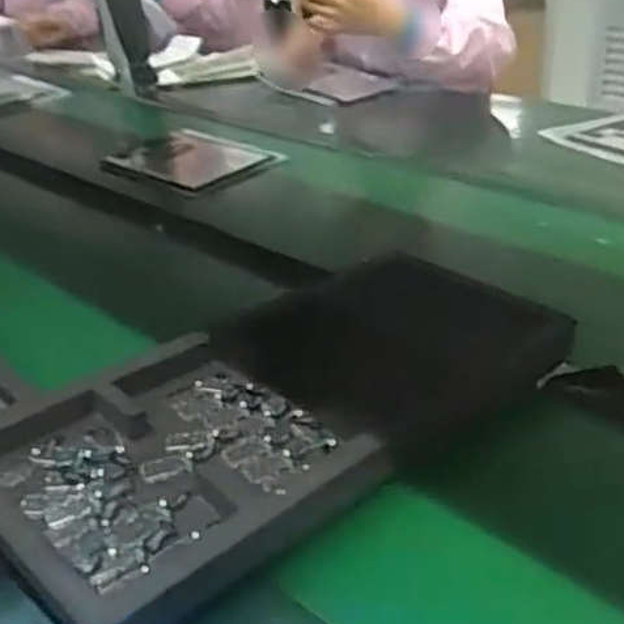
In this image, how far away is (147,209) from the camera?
1.123m

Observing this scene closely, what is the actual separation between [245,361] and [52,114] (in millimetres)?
1068

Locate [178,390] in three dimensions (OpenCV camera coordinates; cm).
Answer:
(-10.7, 6.4, 67.3)

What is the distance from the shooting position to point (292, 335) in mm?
735

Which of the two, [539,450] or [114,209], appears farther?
[114,209]

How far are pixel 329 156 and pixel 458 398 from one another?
2.080ft

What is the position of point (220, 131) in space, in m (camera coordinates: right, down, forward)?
(-0.144, -0.283, 1.356)

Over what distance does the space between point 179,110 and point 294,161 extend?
39.3 centimetres

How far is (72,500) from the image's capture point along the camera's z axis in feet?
1.820

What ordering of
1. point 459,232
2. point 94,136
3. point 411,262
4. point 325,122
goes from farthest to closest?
point 94,136 → point 325,122 → point 459,232 → point 411,262

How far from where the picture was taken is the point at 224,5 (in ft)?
6.320

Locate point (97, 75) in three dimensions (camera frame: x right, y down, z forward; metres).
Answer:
(-0.419, -0.460, 1.691)

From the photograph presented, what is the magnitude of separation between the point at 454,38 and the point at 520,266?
1.612 feet

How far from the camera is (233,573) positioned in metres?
0.513

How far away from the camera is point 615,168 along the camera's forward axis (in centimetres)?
111.3

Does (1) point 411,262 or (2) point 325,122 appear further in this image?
(2) point 325,122

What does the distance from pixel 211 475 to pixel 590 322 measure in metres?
0.584

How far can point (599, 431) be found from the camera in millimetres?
679

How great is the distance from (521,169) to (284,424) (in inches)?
25.91

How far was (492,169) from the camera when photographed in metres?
1.171

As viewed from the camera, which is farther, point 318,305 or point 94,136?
point 94,136

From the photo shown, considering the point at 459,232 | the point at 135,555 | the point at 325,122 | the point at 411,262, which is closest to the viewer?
the point at 135,555

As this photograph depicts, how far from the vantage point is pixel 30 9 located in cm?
226.3
